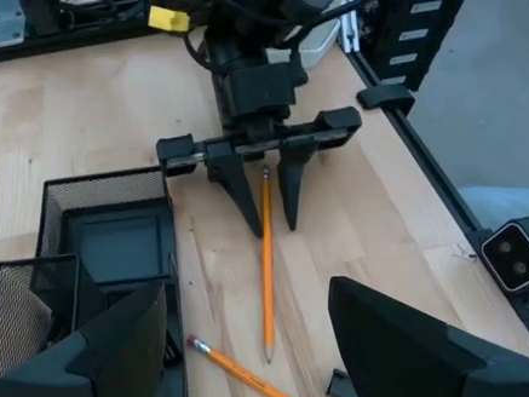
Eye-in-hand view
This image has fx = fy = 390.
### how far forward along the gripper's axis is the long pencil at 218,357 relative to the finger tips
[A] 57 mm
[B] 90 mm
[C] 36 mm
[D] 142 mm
[D] 142 mm

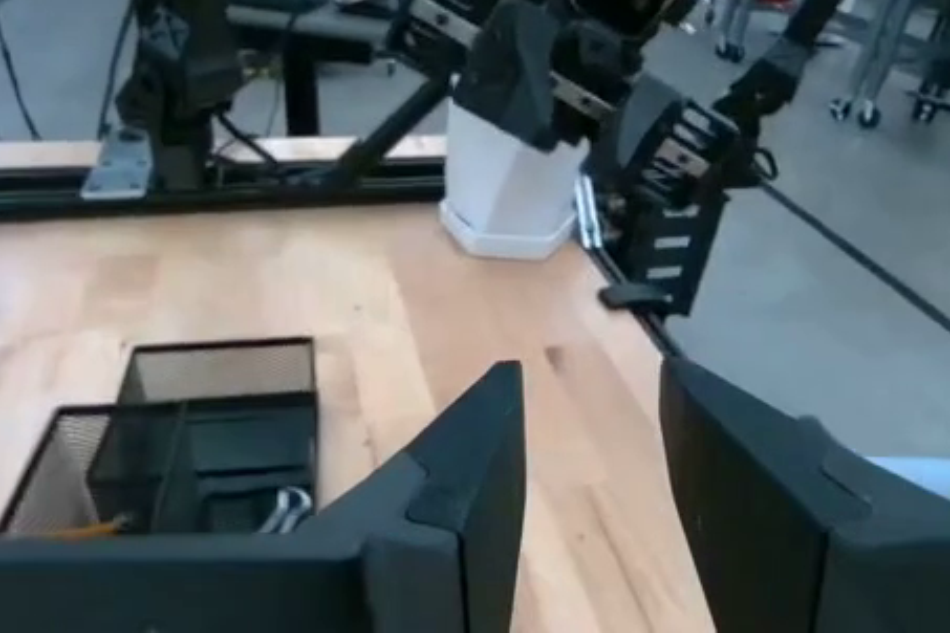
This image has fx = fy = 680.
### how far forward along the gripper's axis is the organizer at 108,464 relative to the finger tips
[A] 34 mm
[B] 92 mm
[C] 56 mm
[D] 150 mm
[D] 150 mm

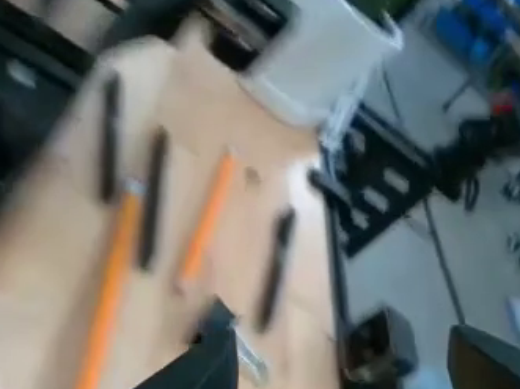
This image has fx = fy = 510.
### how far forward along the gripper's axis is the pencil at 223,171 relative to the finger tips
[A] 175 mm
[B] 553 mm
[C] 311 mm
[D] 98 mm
[C] 311 mm

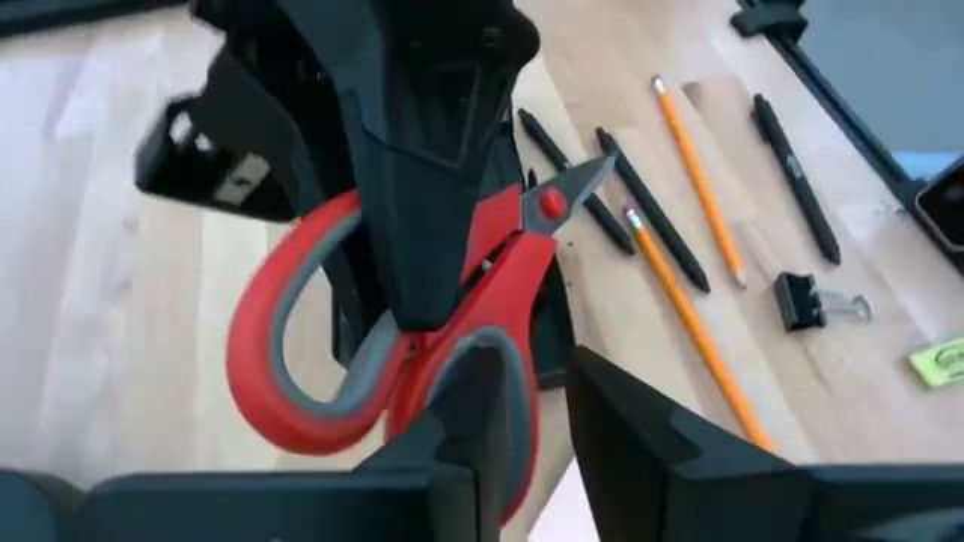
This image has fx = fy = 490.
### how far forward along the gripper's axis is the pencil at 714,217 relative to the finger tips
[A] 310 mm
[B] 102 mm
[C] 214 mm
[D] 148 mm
[C] 214 mm

